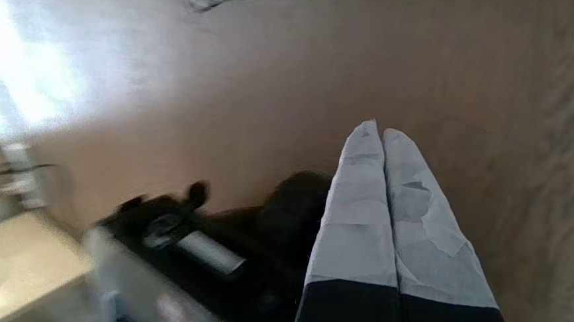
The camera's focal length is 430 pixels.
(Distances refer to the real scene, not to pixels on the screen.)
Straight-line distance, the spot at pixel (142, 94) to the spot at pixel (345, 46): 45.3 cm.
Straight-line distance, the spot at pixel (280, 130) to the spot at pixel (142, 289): 26.3 cm.
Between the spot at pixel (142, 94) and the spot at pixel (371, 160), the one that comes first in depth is the spot at pixel (371, 160).
